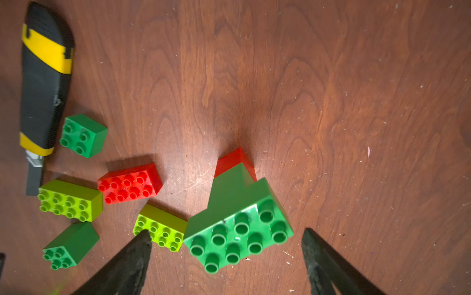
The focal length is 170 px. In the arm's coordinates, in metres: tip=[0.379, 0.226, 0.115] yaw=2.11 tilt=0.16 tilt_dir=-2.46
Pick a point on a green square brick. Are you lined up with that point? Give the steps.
Green square brick: pixel (84, 133)
Where the gripper would land: (228, 238)
Gap right in the picture ≈ -0.148 m
Gap up in the picture ≈ 0.035 m
Picture right, in the arm's axes = (cos(yaw), sin(yaw)) = (cos(2.11), sin(2.11)) = (-0.513, 0.858)
Picture up, in the arm's axes = (-sin(yaw), cos(yaw)) = (-0.858, -0.513)
Move = gap right * picture right + gap up * picture up = -0.148 * (-0.513, 0.858) + 0.035 * (-0.858, -0.513) = (0.046, -0.145) m
Target = tip + move = (0.379, 0.226) + (0.046, -0.145) = (0.425, 0.081) m
Distance to move = sqrt(0.046^2 + (-0.145)^2) = 0.152 m
Lined up (within 0.02 m)? 0.152 >= 0.02, so no
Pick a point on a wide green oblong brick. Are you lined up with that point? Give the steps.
Wide green oblong brick: pixel (76, 241)
Where the gripper would land: (228, 238)
Gap right in the picture ≈ -0.196 m
Gap up in the picture ≈ -0.098 m
Picture right, in the arm's axes = (cos(yaw), sin(yaw)) = (cos(2.11), sin(2.11)) = (-0.513, 0.858)
Picture up, in the arm's axes = (-sin(yaw), cos(yaw)) = (-0.858, -0.513)
Move = gap right * picture right + gap up * picture up = -0.196 * (-0.513, 0.858) + (-0.098) * (-0.858, -0.513) = (0.185, -0.118) m
Target = tip + move = (0.379, 0.226) + (0.185, -0.118) = (0.564, 0.108) m
Distance to move = sqrt(0.185^2 + (-0.118)^2) = 0.219 m
Lined up (within 0.02 m)? 0.219 >= 0.02, so no
